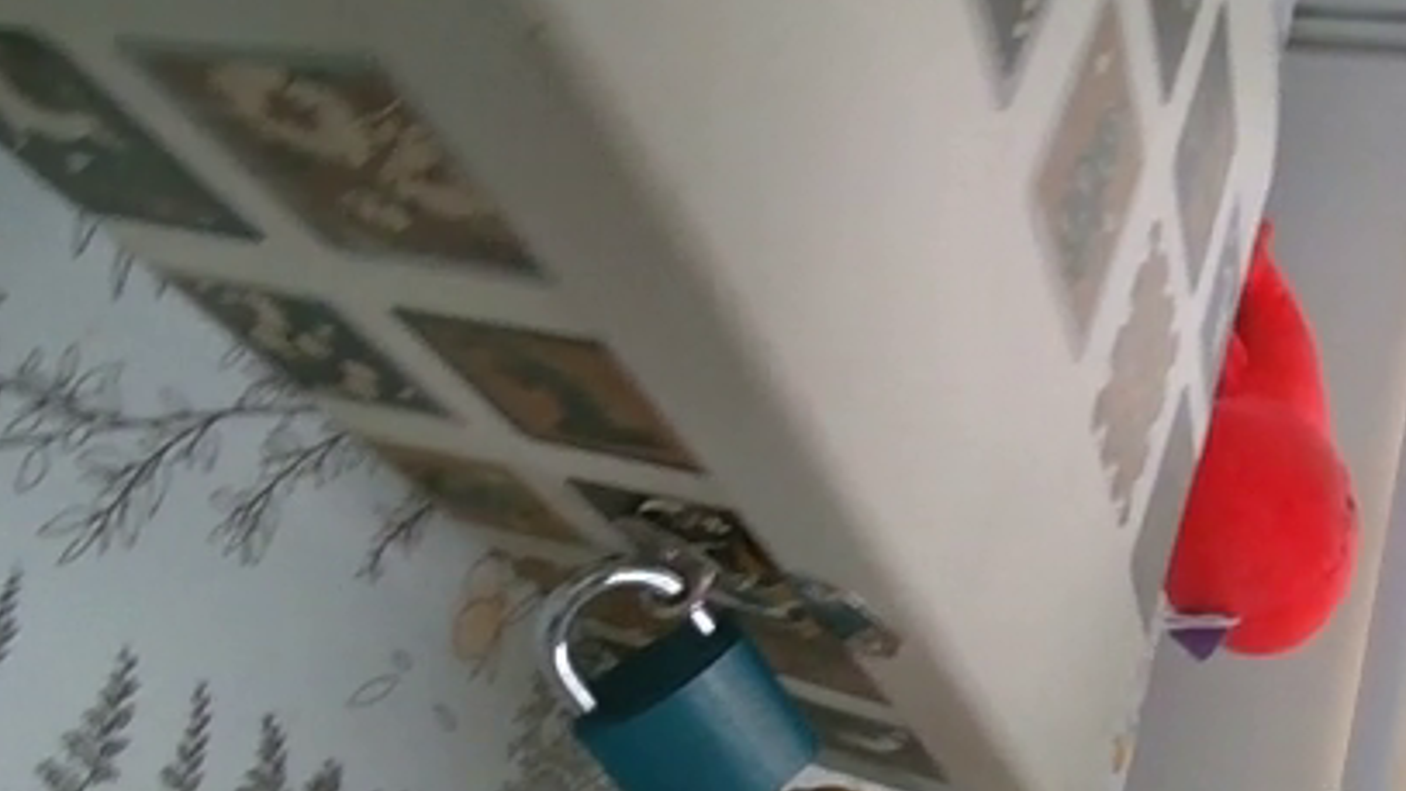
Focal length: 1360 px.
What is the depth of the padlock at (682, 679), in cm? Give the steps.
True size ≈ 2.4 cm
Opposite edges: (593, 753), (739, 632)
Size in the image = √((739 - 593)² + (753 - 632)²) = 190 px
Depth = focal length · true size / size in the image = 1360 · 2.4 / 190 = 17.2 cm
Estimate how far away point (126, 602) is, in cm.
15.5
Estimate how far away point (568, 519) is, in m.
0.173
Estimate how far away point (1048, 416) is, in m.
0.181
